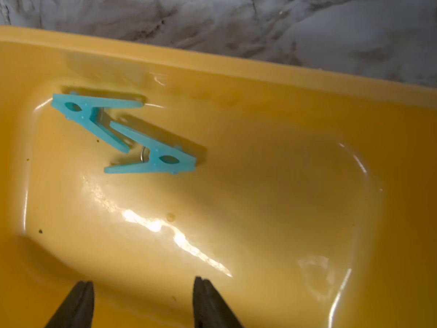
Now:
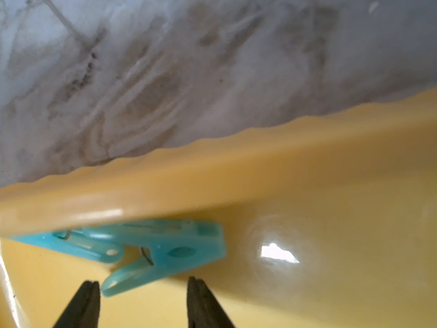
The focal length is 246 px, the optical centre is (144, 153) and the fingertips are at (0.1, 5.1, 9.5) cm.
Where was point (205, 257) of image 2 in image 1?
[182, 167]
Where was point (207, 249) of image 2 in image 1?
[186, 163]
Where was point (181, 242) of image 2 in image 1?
[172, 152]
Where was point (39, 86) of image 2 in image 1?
[119, 23]
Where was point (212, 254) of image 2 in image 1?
[187, 168]
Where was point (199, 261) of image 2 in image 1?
[177, 169]
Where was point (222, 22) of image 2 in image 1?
[243, 40]
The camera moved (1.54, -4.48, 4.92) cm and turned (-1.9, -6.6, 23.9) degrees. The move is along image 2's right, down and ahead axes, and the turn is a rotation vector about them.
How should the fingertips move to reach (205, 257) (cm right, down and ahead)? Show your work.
Same point in image 1: (182, 167)
Lens distortion: small
Without the rotation = (182, 167) rotated by (1.9, 6.6, -23.9) degrees = (212, 136)
Disparity in y = 136 - 257 = -121 px
Pixels from centre = 136 - 153 = -17 px
Depth = (focal length * move down - pixels from centre * move ahead) / disparity = (246 * (-4.48) - (-17) * 4.92) / (-121) = (-1102.08 - (-83.64)) / (-121) = -1018.44 / (-121) = 8.4 cm
Right of the camera ~ 2.1 cm
Down from the camera ~ 3.3 cm
From the fingertips = (right, down, depth) - fingertips = (2.1, 3.3, 8.4) - (0.1, 5.1, 9.5) = (2.0, -1.8, -1.1) cm
Between the fingers? no
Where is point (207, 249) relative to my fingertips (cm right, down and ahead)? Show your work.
Same point in image 1: (186, 163)
Lens distortion: small
Without the rotation = (186, 163) rotated by (1.9, 6.6, -23.9) degrees = (214, 131)
Disparity in y = 131 - 249 = -118 px
Pixels from centre = 131 - 153 = -22 px
Depth = (focal length * move down - pixels from centre * move ahead) / disparity = (246 * (-4.48) - (-22) * 4.92) / (-118) = (-1102.08 - (-108.24)) / (-118) = -993.84 / (-118) = 8.4 cm
Right of the camera ~ 2.2 cm
Down from the camera ~ 3.1 cm
From the fingertips = (right, down, depth) - fingertips = (2.2, 3.1, 8.4) - (0.1, 5.1, 9.5) = (2.1, -2.0, -1.1) cm
Between the fingers? no
